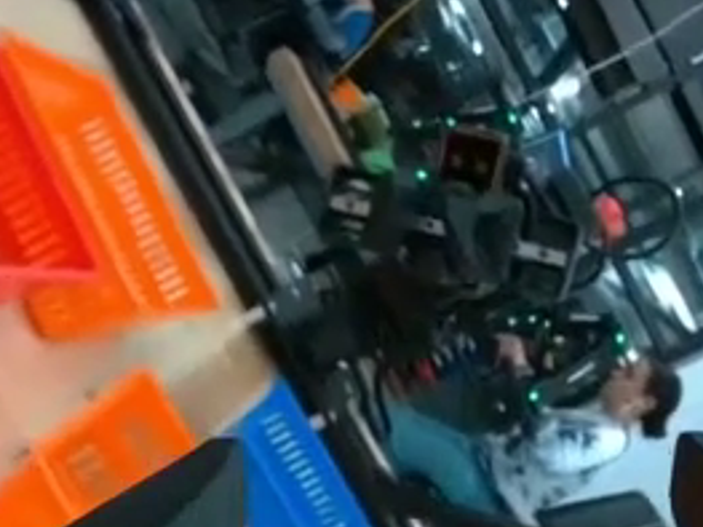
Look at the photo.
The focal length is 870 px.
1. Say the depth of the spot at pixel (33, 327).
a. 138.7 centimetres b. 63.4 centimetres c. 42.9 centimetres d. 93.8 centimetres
c
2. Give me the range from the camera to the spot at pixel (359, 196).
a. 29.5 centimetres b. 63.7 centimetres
b
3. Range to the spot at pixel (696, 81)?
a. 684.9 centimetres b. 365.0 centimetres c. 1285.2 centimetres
b
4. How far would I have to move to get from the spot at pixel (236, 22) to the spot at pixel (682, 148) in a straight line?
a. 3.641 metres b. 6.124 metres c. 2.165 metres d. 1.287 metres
c
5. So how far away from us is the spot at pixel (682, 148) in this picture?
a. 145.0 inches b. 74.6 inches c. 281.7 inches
a
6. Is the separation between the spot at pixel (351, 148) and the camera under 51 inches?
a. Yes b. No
b
